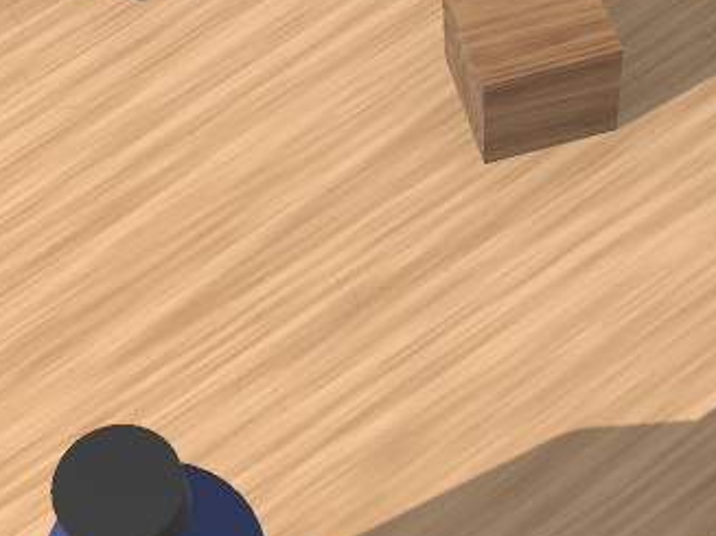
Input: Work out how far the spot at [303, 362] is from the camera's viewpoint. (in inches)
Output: That's 24.5 inches.
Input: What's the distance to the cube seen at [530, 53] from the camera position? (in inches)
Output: Depth: 24.3 inches.
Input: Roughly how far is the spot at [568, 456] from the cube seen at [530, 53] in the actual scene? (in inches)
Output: Roughly 5.1 inches.
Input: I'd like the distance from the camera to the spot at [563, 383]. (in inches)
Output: Depth: 24.1 inches.
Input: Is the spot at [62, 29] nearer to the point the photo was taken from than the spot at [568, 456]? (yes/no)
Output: no
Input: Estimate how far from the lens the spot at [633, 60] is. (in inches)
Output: I'd estimate 26.4 inches.
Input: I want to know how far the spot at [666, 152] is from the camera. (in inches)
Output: The spot at [666, 152] sits about 25.7 inches away.
